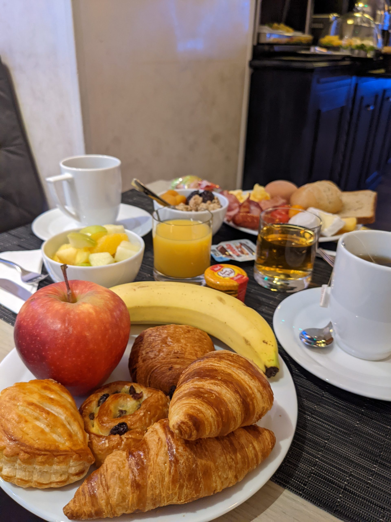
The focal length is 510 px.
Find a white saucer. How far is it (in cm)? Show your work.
Pixel: (66, 223)
Opposite edges: (31, 225), (151, 218)
Size in pixels = √((151 - 31)² + (225 - 218)²) = 120 px
Physical size ≈ 15.8 cm
Distance = focal length × physical size / size in pixels = 510 × 15.8 / 120 = 67.2 cm
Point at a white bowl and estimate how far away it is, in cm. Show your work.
Pixel: (93, 272)
Opposite edges: (43, 259), (139, 268)
Size in pixels = √((139 - 43)² + (268 - 259)²) = 96 px
Physical size ≈ 9.6 cm
Distance = focal length × physical size / size in pixels = 510 × 9.6 / 96 = 51.0 cm
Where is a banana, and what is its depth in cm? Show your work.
Pixel: (203, 317)
Opposite edges: (112, 287), (277, 348)
Size in pixels = √((277 - 112)² + (348 - 287)²) = 176 px
Physical size ≈ 16.0 cm
Distance = focal length × physical size / size in pixels = 510 × 16.0 / 176 = 46.4 cm
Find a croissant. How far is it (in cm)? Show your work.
Pixel: (168, 472)
Opposite edges: (63, 508), (275, 440)
Size in pixels = √((275 - 63)² + (508 - 440)²) = 223 px
Physical size ≈ 14.1 cm
Distance = focal length × physical size / size in pixels = 510 × 14.1 / 223 = 32.2 cm
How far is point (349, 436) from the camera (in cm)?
38.1
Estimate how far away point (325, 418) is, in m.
0.394
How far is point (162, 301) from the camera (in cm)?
47.9
